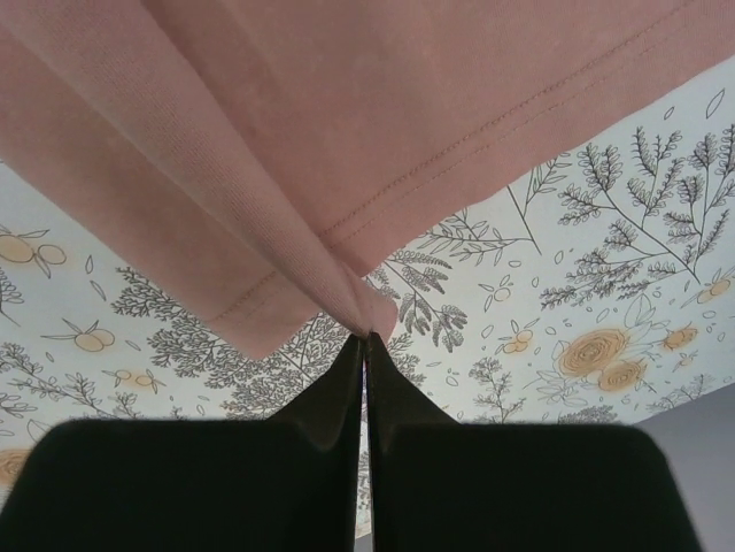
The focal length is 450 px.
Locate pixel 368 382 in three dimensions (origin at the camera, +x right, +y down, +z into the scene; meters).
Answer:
(0.000, 0.022, 0.099)

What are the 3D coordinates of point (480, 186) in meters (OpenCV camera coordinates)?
(0.041, -0.034, 0.165)

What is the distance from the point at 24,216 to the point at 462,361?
0.192 m

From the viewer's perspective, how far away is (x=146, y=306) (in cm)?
17.3

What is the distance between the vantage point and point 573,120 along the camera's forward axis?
150 millimetres

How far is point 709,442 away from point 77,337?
0.399m

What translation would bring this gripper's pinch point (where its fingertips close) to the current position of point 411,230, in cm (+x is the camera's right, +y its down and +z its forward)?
(1.8, -3.8, 2.3)

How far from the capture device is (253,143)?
0.139 metres

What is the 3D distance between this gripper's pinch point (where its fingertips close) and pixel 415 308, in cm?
5.7

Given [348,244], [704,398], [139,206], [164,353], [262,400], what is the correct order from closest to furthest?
1. [139,206]
2. [348,244]
3. [164,353]
4. [262,400]
5. [704,398]

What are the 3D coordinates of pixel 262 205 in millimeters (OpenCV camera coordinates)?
(-33, -23, 140)

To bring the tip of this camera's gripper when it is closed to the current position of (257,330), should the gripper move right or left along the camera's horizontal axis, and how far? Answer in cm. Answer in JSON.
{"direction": "left", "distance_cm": 4.4}

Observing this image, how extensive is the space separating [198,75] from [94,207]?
0.055m

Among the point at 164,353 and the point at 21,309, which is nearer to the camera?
the point at 21,309

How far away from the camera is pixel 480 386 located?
0.251 metres

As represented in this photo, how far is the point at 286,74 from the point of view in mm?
128

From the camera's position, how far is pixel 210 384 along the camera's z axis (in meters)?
0.209

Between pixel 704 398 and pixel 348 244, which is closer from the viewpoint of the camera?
pixel 348 244

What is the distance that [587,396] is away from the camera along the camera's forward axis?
0.281 metres

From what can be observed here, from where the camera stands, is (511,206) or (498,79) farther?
(511,206)

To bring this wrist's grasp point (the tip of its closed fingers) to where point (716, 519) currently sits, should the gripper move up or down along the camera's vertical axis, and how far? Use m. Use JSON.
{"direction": "down", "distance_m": 0.139}

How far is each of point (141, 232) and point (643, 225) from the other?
200 millimetres

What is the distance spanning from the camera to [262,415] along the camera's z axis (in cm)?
23.2

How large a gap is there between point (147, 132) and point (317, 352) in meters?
0.118

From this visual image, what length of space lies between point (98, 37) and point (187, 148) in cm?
3.3

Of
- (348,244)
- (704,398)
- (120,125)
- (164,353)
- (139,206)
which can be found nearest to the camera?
(120,125)

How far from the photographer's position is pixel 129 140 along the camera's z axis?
129mm
